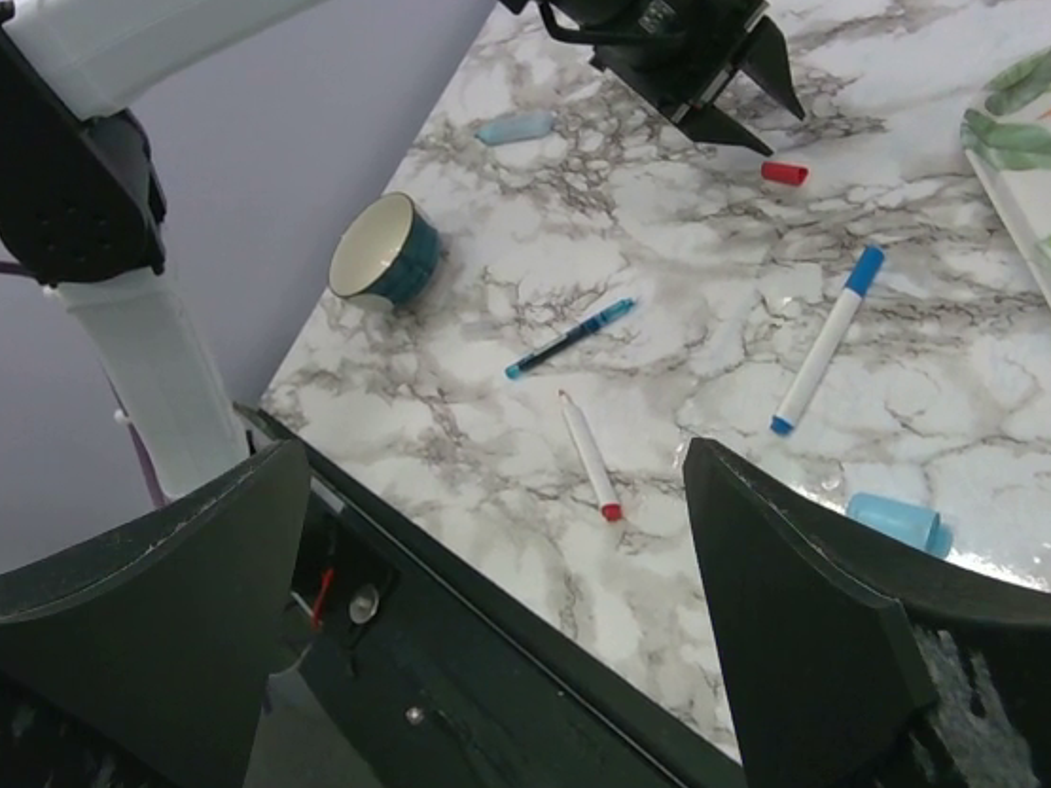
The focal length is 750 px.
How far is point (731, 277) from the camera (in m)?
0.497
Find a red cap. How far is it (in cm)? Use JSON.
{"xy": [781, 173], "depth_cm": 50.3}
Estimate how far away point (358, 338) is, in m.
0.753
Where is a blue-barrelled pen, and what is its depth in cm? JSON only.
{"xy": [608, 315], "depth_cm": 54.5}
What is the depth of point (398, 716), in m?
0.506
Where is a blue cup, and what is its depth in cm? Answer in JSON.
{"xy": [387, 258], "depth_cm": 68.3}
